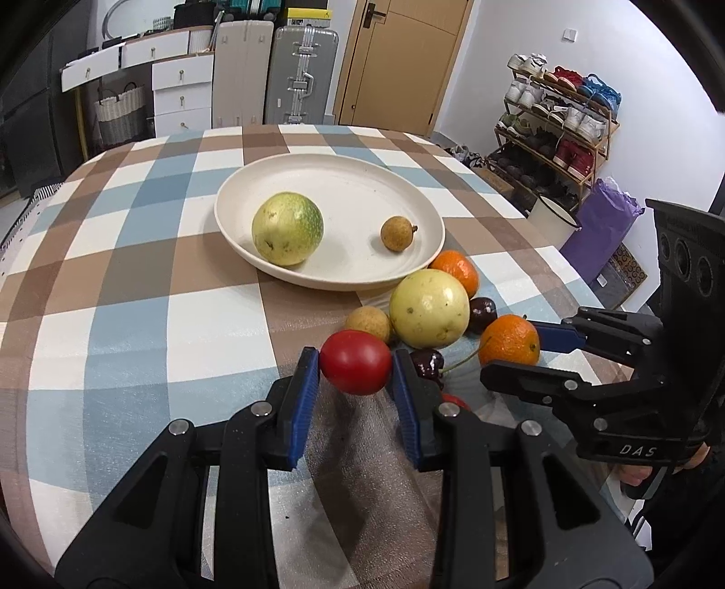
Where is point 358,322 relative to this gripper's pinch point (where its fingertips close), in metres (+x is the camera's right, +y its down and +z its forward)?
(0.002, -0.013, 0.027)

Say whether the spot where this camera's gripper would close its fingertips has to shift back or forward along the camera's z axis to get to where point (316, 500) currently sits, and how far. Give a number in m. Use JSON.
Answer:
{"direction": "back", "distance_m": 0.027}

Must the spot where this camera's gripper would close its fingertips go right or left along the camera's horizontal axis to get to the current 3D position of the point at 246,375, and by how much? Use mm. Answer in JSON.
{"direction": "left", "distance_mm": 61}

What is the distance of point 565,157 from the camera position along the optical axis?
1023 millimetres

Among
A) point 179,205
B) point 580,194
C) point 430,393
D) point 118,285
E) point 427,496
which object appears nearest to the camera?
point 430,393

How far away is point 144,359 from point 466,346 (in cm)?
21.5

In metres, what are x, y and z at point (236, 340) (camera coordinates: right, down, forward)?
(-0.071, 0.034, 0.155)

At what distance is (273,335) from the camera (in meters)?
0.163

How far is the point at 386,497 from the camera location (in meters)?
0.110

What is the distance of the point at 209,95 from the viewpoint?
3.450 ft

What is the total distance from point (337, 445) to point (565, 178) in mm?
1733

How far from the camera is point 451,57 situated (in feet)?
5.548

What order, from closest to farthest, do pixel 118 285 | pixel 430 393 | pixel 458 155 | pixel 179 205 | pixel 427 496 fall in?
1. pixel 430 393
2. pixel 427 496
3. pixel 118 285
4. pixel 179 205
5. pixel 458 155

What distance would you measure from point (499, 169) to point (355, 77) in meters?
1.277

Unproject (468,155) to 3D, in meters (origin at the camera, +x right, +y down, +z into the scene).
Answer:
(0.809, -0.920, 1.727)

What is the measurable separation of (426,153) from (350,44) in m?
1.838

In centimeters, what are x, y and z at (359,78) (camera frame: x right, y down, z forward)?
(3.0, -158.3, 172.2)

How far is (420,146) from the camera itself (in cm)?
48.8

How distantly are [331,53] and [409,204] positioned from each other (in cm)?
129.4

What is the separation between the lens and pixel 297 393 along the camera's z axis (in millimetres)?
87

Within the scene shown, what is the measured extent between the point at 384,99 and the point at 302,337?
2.352 meters

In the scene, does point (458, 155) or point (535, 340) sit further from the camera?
point (458, 155)

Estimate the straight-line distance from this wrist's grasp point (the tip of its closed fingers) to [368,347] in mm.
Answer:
16

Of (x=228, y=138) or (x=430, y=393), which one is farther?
(x=228, y=138)

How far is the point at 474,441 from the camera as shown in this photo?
6.1cm

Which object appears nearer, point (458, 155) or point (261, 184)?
point (261, 184)

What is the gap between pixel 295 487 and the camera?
106 mm
